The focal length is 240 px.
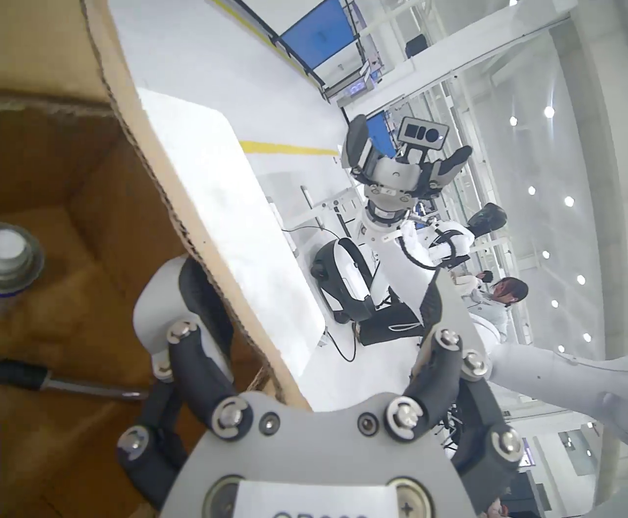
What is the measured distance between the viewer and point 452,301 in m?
0.102

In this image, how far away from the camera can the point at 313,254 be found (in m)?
2.100

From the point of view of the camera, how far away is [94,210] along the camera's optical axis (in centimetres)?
19.6

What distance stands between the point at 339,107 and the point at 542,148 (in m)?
4.527

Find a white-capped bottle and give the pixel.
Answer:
(12,259)

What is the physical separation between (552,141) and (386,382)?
5.680 m

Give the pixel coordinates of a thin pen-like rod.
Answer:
(73, 385)

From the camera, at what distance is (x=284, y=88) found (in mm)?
2986

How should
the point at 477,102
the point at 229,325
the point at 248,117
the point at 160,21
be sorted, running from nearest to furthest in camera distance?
1. the point at 229,325
2. the point at 160,21
3. the point at 248,117
4. the point at 477,102

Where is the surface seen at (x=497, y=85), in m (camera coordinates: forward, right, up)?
(5.117, 4.222, 4.124)

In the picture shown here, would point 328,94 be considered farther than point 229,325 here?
Yes

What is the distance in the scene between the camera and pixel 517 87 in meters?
4.586

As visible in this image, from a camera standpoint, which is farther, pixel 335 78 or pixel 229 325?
pixel 335 78

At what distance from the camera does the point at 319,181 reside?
3.044m

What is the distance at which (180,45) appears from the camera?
145.9 centimetres

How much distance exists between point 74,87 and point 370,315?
198.0cm

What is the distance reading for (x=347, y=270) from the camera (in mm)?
1868

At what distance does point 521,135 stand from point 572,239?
2.577 m

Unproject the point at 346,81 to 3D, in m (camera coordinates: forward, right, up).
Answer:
(4.820, 0.596, 3.780)
